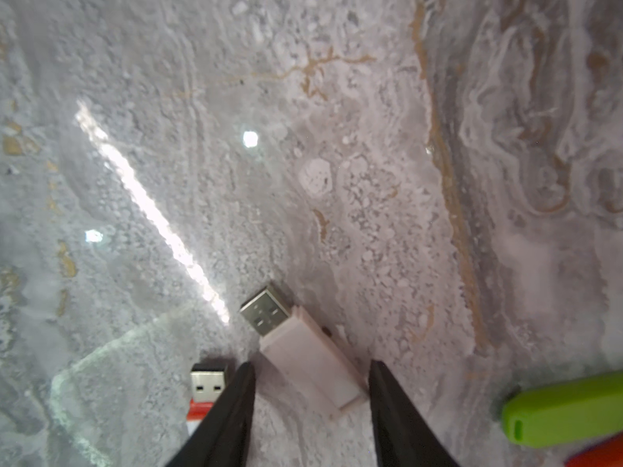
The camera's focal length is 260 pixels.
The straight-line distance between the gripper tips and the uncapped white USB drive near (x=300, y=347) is 0.018 metres.
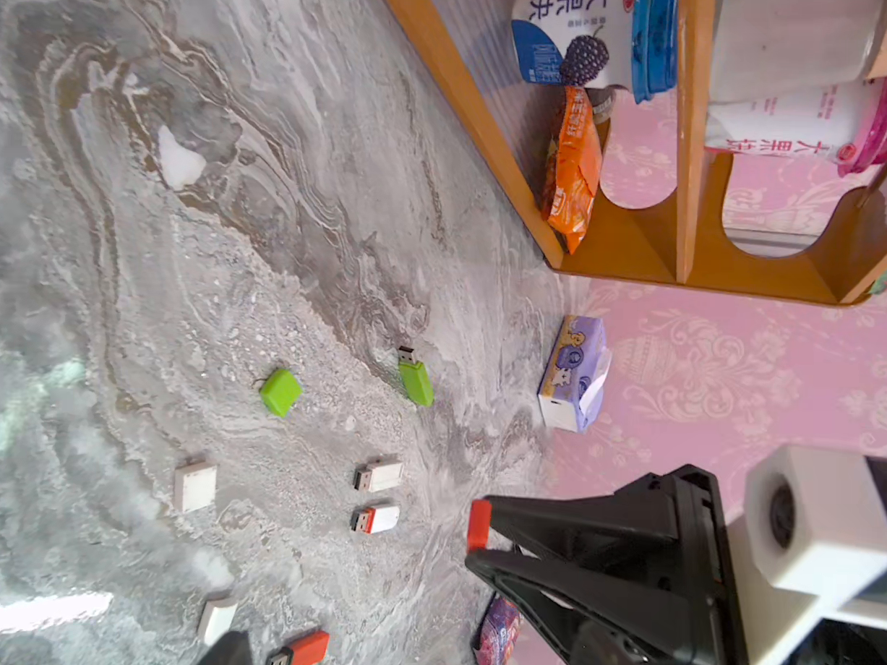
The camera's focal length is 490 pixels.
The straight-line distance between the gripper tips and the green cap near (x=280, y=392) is 0.175 metres.
